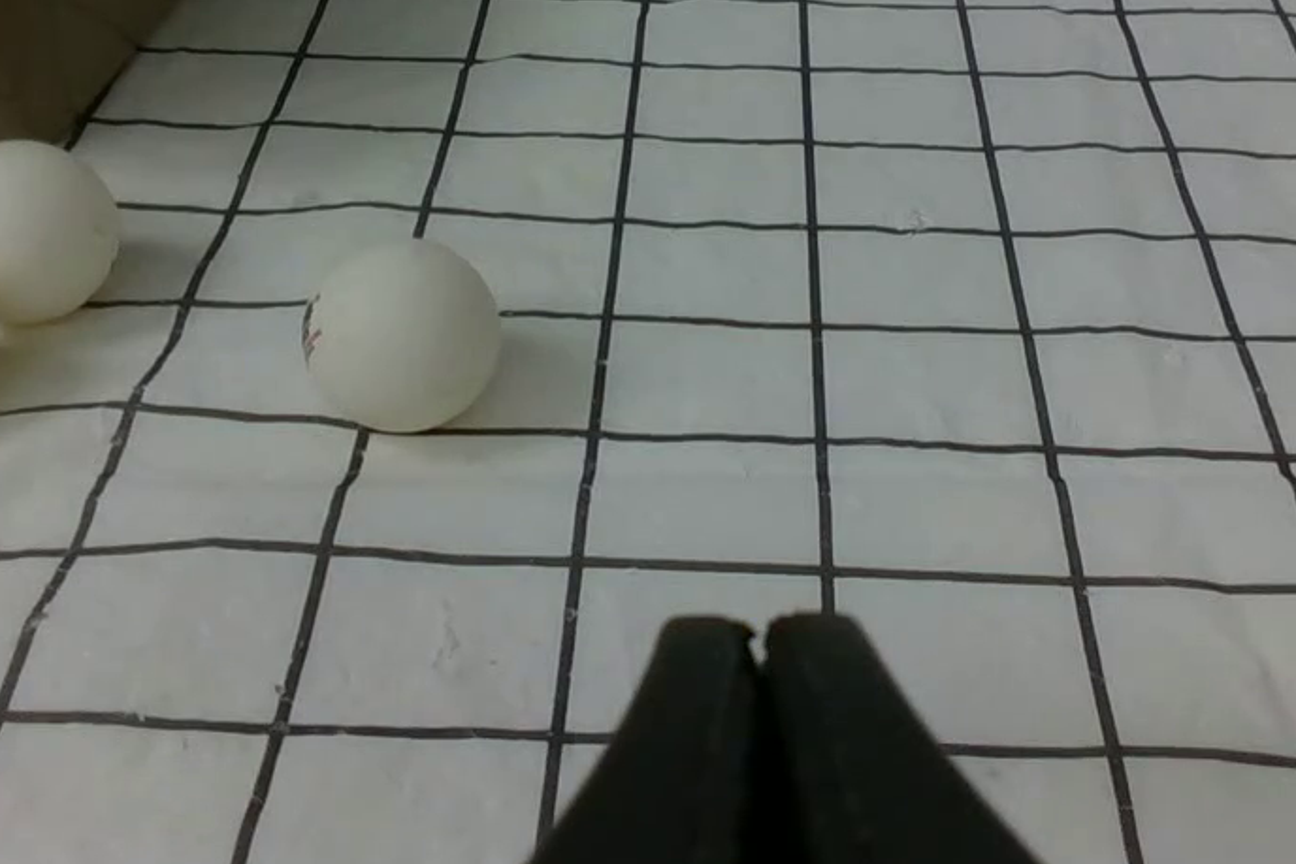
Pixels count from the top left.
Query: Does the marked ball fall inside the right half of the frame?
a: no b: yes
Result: a
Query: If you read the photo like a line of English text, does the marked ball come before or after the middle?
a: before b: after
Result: a
